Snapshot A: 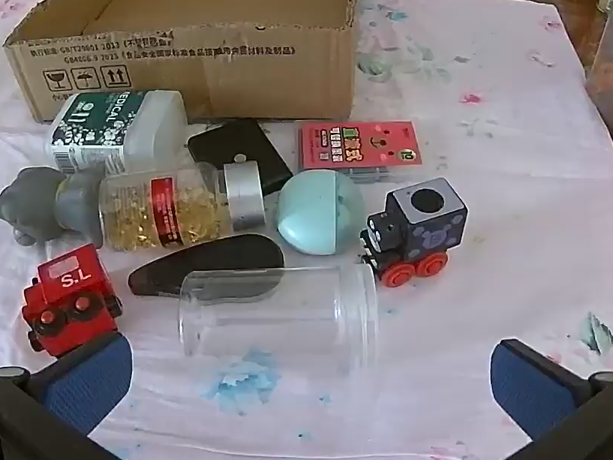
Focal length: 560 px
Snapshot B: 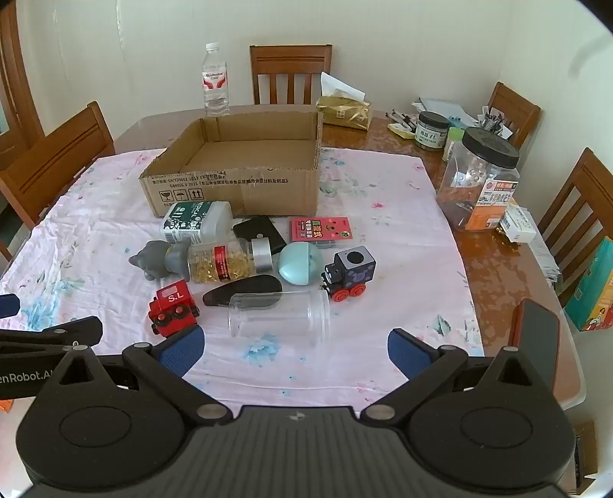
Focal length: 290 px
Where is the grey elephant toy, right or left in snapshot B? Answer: left
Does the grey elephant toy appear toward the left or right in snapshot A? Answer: left
